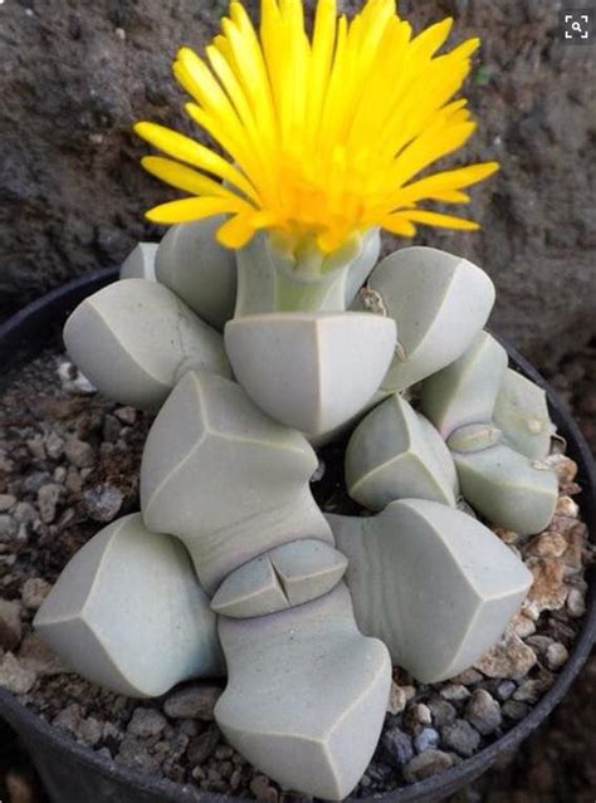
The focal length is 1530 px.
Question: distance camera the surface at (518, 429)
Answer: About 9.0 inches

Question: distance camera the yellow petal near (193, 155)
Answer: About 6.8 inches

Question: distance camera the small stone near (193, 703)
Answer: About 8.0 inches

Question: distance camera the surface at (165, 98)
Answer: About 10.2 inches

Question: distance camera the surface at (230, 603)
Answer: About 7.7 inches

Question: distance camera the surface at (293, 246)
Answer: About 7.1 inches

